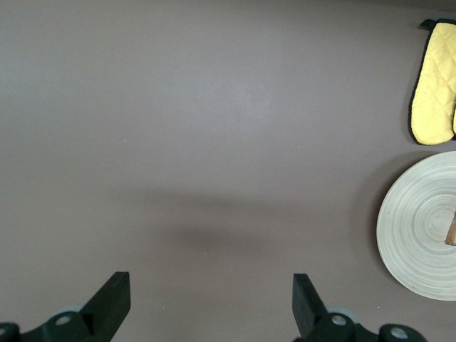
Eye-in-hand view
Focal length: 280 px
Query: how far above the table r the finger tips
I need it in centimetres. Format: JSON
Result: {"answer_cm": 39.2}
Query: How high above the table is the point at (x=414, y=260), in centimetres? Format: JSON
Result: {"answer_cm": 1.9}
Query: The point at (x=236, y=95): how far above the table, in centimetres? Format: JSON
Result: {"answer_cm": 0.0}
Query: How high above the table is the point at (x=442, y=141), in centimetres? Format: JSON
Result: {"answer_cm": 1.5}
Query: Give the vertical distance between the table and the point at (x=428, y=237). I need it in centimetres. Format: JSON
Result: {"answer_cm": 1.6}
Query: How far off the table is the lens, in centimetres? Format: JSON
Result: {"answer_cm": 54.8}
